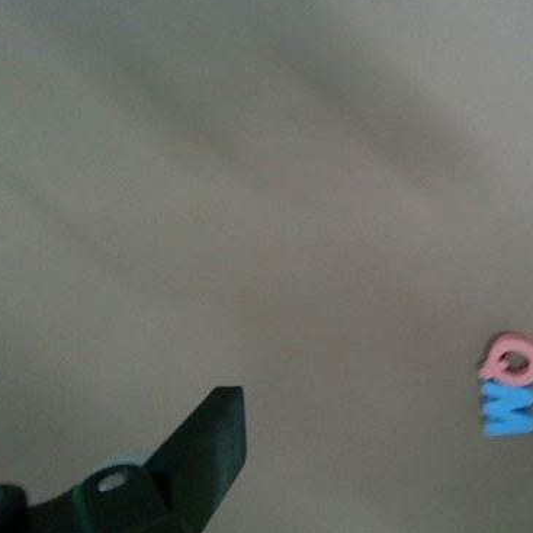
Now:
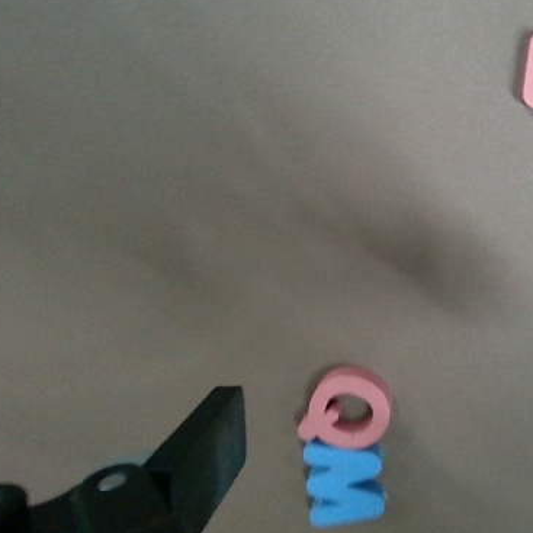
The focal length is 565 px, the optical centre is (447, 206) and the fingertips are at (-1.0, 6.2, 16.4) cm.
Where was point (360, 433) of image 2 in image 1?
[521, 377]
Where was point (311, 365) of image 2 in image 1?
[489, 331]
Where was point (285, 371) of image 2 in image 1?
[471, 334]
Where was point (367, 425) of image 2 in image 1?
[526, 372]
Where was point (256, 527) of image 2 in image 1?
[446, 434]
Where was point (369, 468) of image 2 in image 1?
[526, 399]
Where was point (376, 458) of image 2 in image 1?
[531, 393]
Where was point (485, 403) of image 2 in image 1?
out of view
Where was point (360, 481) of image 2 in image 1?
[520, 408]
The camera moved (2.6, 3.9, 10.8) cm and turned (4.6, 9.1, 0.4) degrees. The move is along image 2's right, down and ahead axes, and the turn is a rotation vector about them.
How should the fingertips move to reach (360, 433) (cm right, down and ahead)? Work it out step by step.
In image 1: (521, 377)
Lens distortion: small
Corrected for the turn = (521, 377) rotated by (-4.6, -9.1, -0.4) degrees = (433, 426)
Shift in x = 433 − 360 = 73 px
Pixels from centre = 433 − 447 = -14 px
Depth = (focal length × move right − pixels from centre × move ahead) / shift = (565 × 2.6 − (-14) × 10.8) / 73 = (1469 − (-151.2)) / 73 = 1620.2 / 73 = 22.2 cm
Right of the camera = (x − centre x) × depth / focal length = (360 − 447) × 22.2 / 565 = -3.4 cm
Down from the camera = (y − centre y) × depth / focal length = (433 − 206) × 22.2 / 565 = 8.9 cm
From the fingertips = (right, down, depth) − fingertips = (-3.4, 8.9, 22.2) − (-1.0, 6.2, 16.4) = (-2.4, 2.7, 5.8) cm
Is that point where the fingertips would close? no
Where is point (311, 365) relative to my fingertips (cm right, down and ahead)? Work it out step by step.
In image 1: (489, 331)
Lens distortion: small
Corrected for the turn = (489, 331) rotated by (-4.6, -9.1, -0.4) degrees = (400, 380)
Shift in x = 400 − 311 = 89 px
Pixels from centre = 400 − 447 = -47 px
Depth = (focal length × move right − pixels from centre × move ahead) / shift = (565 × 2.6 − (-47) × 10.8) / 89 = (1469 − (-507.6)) / 89 = 1976.6 / 89 = 22.2 cm
Right of the camera = (x − centre x) × depth / focal length = (311 − 447) × 22.2 / 565 = -5.3 cm
Down from the camera = (y − centre y) × depth / focal length = (365 − 206) × 22.2 / 565 = 6.2 cm
From the fingertips = (right, down, depth) − fingertips = (-5.3, 6.2, 22.2) − (-1.0, 6.2, 16.4) = (-4.3, 0.0, 5.8) cm
Is that point where the fingertips would close? no
